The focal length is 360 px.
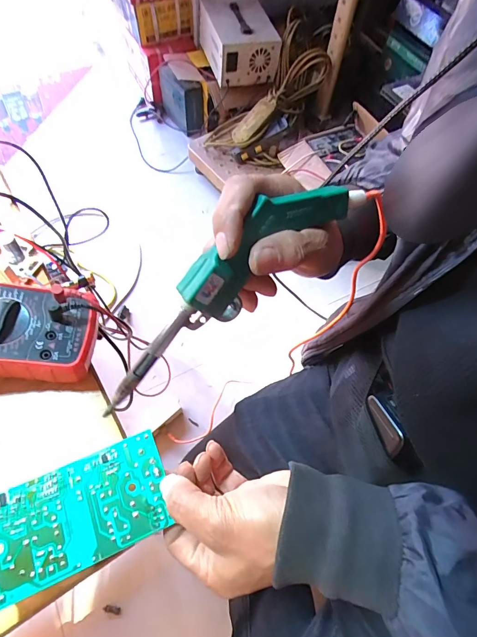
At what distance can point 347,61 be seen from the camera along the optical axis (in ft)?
4.061

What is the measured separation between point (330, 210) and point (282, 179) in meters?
0.040

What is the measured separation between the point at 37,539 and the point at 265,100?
120.0 cm

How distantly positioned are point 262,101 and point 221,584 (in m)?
1.201

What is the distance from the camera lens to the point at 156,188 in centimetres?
127.6

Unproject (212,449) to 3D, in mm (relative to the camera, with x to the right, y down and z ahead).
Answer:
(-21, 109, 296)

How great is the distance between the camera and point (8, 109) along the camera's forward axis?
4.199 feet

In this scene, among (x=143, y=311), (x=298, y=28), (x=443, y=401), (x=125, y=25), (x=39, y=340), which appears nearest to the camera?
(x=443, y=401)

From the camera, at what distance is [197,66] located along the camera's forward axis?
1.223 metres

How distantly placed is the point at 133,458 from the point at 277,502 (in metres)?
0.119

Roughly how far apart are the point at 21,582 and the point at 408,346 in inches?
13.13

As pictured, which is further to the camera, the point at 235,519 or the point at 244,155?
the point at 244,155

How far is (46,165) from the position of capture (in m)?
1.260

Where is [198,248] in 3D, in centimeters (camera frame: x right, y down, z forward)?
(-14.7, -25.4, 129.6)

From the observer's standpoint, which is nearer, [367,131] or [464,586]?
[464,586]

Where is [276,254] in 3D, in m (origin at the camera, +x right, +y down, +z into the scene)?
(0.024, -0.041, 0.225)

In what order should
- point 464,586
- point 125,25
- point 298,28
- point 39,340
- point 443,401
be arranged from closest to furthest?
point 464,586, point 443,401, point 39,340, point 298,28, point 125,25

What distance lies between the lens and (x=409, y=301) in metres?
0.307

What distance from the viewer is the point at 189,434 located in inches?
33.66

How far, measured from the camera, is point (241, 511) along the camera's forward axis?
0.230m

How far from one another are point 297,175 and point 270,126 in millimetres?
200

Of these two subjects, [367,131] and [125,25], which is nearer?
[367,131]

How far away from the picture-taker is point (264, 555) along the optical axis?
0.718 feet
